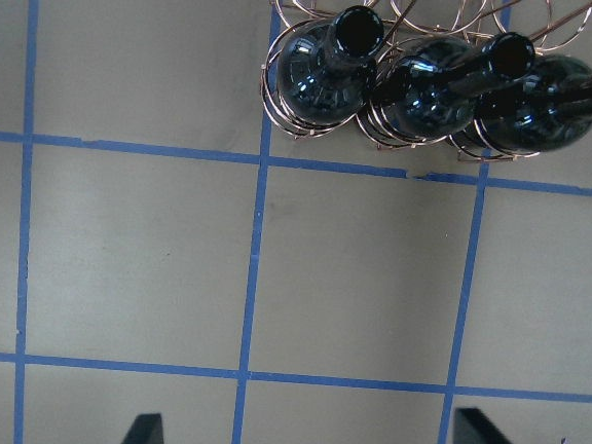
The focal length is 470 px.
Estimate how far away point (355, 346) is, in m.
0.534
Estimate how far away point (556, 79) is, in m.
0.330
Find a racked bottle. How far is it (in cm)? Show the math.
Location: (311, 77)
Endpoints: (280, 53), (374, 72)
Size in pixels = √((374 - 280)² + (72 - 53)²) = 96 px
Real size ≈ 6.8 cm
Depth = focal length · real size / size in pixels = 470 · 6.8 / 96 = 33.3 cm
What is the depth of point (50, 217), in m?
0.500
